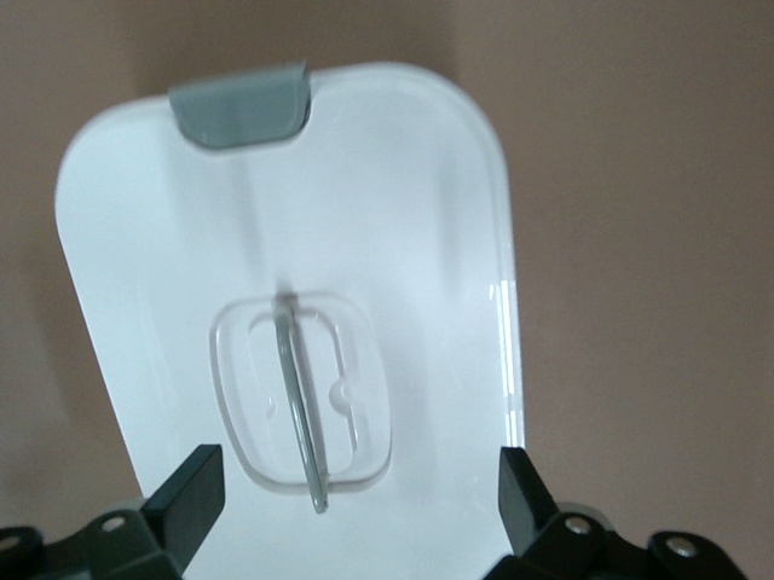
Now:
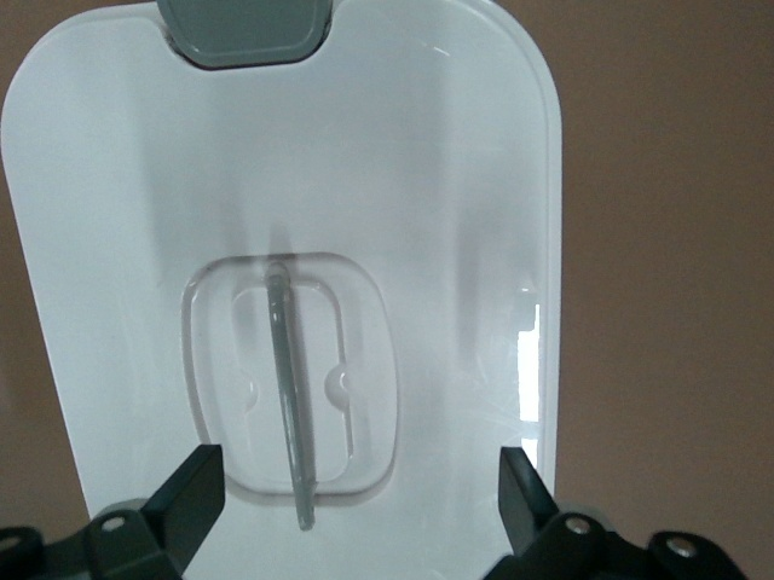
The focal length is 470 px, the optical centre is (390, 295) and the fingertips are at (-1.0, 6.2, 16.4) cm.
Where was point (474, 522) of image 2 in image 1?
[462, 500]
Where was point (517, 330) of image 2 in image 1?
[482, 344]
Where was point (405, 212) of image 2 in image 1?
[383, 255]
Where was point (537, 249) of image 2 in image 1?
[493, 278]
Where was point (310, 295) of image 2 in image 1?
[311, 325]
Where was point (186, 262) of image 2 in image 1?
[209, 304]
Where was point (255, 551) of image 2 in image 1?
[282, 532]
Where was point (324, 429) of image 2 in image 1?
[331, 431]
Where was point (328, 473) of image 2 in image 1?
[337, 465]
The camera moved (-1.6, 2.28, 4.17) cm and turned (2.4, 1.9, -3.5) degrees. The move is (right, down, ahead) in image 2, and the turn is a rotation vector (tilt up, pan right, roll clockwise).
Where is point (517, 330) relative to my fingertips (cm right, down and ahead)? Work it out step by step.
Match in image 1: (482, 344)
Lens distortion: small
With the camera's turn undone = (482, 344) rotated by (-2.4, -1.9, 3.5) degrees = (463, 369)
Disparity in x = 463 - 517 = -54 px
Pixels from centre = 463 - 390 = 73 px
Depth = (focal length · move right - pixels from centre · move ahead) / disparity = (470 · (-1.6) - 73 · 4.17) / (-54) = (-752 - 304.41) / (-54) = -1056.41 / (-54) = 19.6 cm
Right of the camera = (x - centre x) · depth / focal length = (517 - 390) · 19.6 / 470 = 5.3 cm
Down from the camera = (y - centre y) · depth / focal length = (330 - 295) · 19.6 / 470 = 1.5 cm
From the fingertips = (right, down, depth) - fingertips = (5.3, 1.5, 19.6) - (-1.0, 6.2, 16.4) = (6.3, -4.7, 3.2) cm
Between the fingers? no
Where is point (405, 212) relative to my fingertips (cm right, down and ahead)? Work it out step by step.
Match in image 1: (383, 255)
Lens distortion: small
With the camera's turn undone = (383, 255) rotated by (-2.4, -1.9, 3.5) degrees = (369, 274)
Disparity in y = 274 - 212 = 62 px
Pixels from centre = 274 - 295 = -21 px
Depth = (focal length · move down - pixels from centre · move ahead) / disparity = (470 · 2.28 - (-21) · 4.17) / 62 = (1071.6 - (-87.57)) / 62 = 1159.17 / 62 = 18.7 cm
Right of the camera = (x - centre x) · depth / focal length = (405 - 390) · 18.7 / 470 = 0.6 cm
Down from the camera = (y - centre y) · depth / focal length = (212 - 295) · 18.7 / 470 = -3.3 cm
From the fingertips = (right, down, depth) - fingertips = (0.6, -3.3, 18.7) - (-1.0, 6.2, 16.4) = (1.6, -9.5, 2.3) cm
Between the fingers? no
